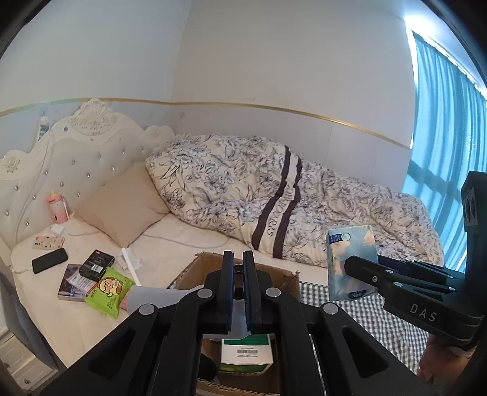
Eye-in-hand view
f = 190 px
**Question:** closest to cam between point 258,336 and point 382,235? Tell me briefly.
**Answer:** Point 258,336, I think.

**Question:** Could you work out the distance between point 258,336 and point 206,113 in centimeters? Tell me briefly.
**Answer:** ~149.4 centimetres

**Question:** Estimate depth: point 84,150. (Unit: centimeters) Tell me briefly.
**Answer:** I'd say 72.0 centimetres.

